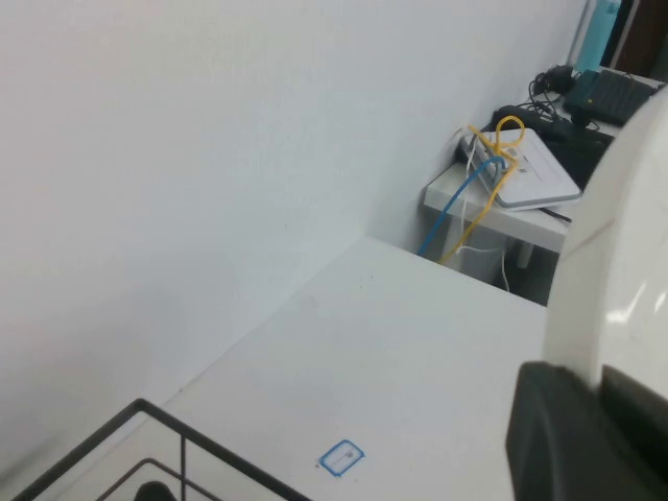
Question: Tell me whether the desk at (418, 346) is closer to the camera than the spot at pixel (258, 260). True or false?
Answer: false

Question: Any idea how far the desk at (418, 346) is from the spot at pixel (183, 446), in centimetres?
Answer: 33.0 centimetres

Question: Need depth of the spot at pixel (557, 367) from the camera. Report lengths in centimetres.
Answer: 11.1 centimetres

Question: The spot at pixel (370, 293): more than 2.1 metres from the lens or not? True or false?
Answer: false

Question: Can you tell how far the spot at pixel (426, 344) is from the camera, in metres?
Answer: 0.806 metres

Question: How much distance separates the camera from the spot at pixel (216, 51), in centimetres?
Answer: 49.9 centimetres

